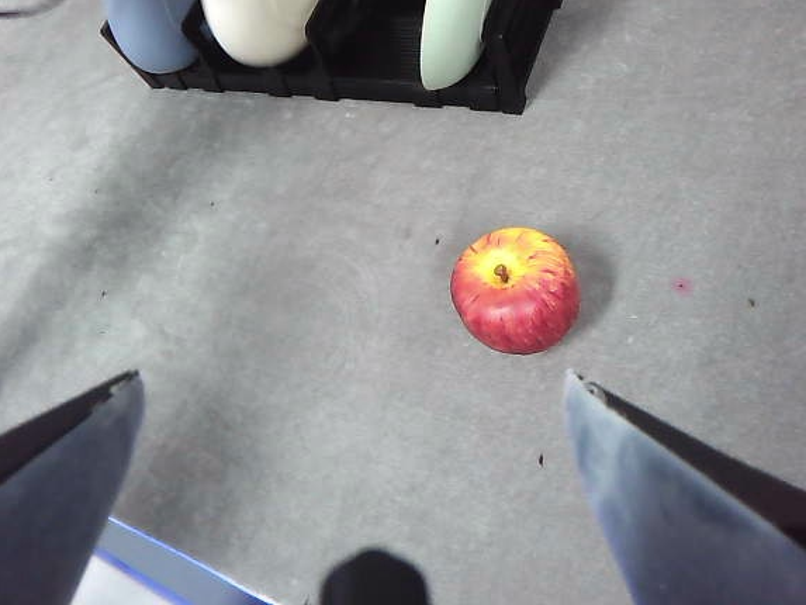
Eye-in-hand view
Tell me the along-axis distance from the gripper's tips to the apple seen at column 514, row 290. I need it in inches. Roughly is fine.

about 8 inches

The apple seen at column 514, row 290: left or right of the hand?

right

